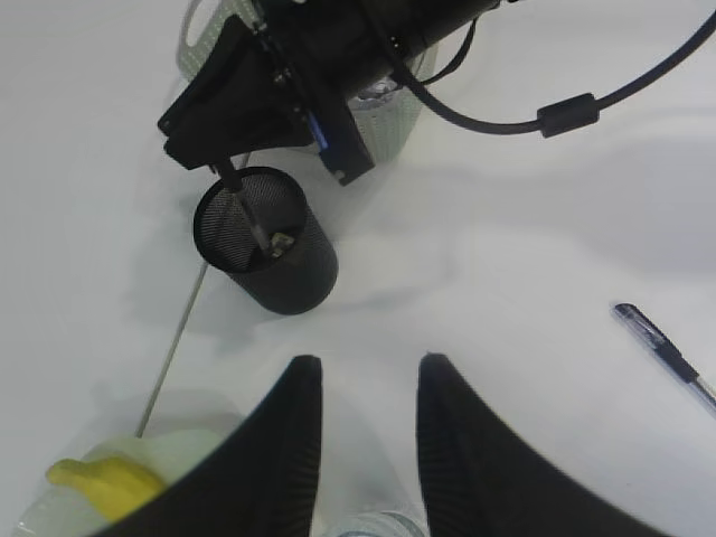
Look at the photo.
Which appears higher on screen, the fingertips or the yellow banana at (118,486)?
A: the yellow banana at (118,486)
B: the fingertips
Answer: B
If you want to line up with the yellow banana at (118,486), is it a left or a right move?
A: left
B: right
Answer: A
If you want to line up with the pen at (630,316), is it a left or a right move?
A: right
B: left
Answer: A
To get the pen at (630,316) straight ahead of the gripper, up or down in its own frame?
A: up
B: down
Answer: B
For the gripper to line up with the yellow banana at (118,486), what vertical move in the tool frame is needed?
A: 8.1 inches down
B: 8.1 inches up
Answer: A
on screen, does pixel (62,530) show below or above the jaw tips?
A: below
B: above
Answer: A
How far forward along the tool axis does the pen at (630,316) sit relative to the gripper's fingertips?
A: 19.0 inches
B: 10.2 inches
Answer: B
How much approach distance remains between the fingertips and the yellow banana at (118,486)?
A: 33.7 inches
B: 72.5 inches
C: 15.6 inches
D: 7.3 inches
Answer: D
